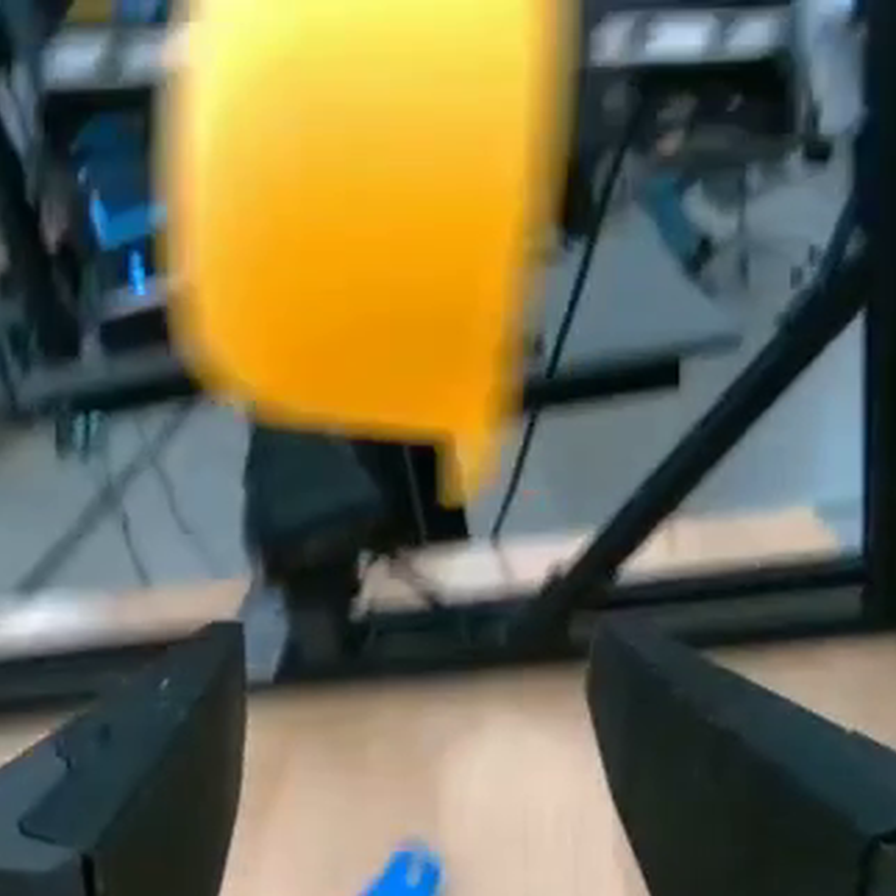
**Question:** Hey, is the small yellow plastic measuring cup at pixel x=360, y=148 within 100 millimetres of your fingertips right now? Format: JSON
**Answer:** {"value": true}

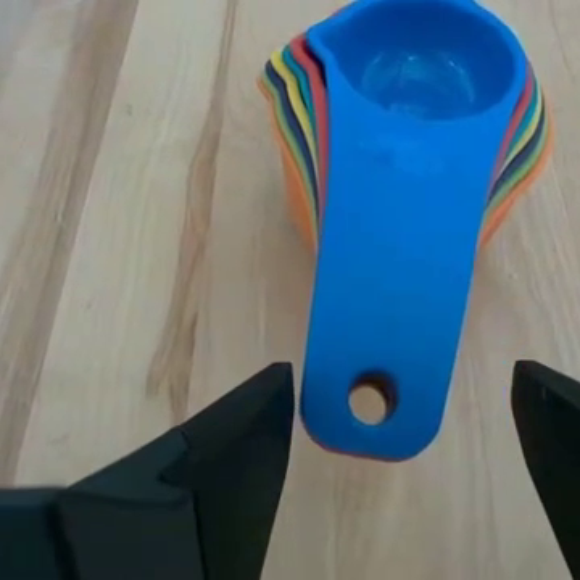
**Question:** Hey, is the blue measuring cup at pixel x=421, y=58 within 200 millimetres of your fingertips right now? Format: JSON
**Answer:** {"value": true}

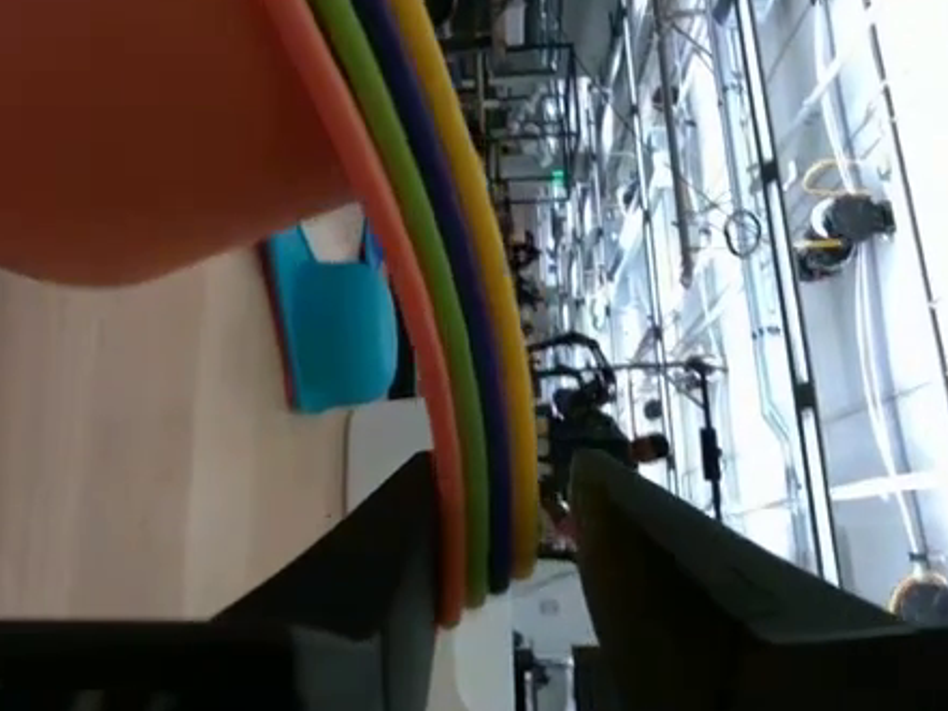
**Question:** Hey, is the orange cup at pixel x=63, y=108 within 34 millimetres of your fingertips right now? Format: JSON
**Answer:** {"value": false}

